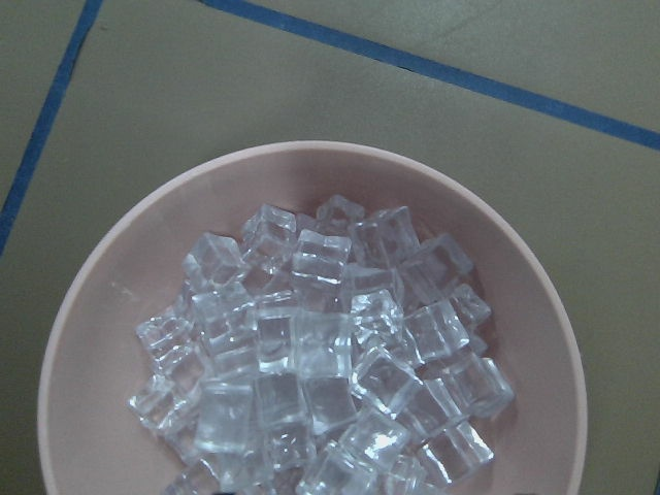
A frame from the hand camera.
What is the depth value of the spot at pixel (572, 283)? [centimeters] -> 27.4 centimeters.
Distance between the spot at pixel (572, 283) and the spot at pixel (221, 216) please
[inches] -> 7.9 inches.
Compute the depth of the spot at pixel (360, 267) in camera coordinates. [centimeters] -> 22.2 centimeters.
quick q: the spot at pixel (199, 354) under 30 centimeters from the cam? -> Yes.
